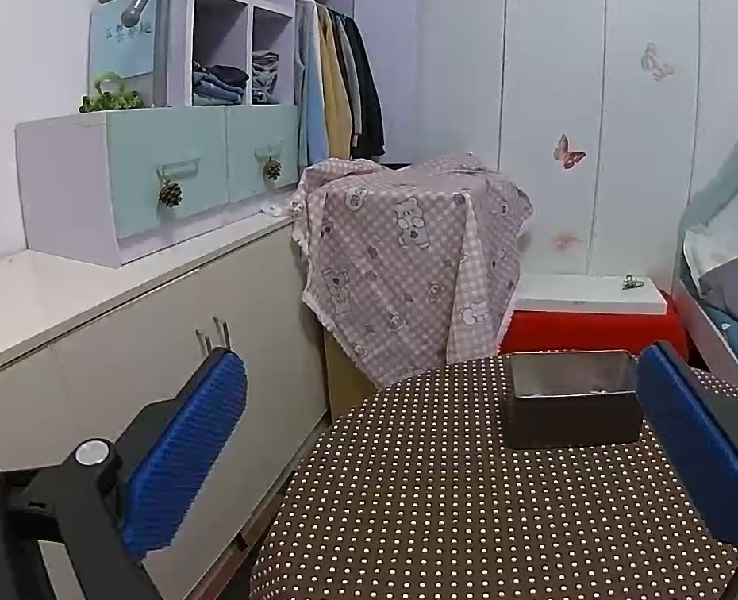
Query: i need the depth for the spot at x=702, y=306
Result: Roughly 139 centimeters
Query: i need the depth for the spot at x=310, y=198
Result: Roughly 129 centimeters
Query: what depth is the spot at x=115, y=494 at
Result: Roughly 8 centimeters
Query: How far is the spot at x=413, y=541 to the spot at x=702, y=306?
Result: Roughly 149 centimeters
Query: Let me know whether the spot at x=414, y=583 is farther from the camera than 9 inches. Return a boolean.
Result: True
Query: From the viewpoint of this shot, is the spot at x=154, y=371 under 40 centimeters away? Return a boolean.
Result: False
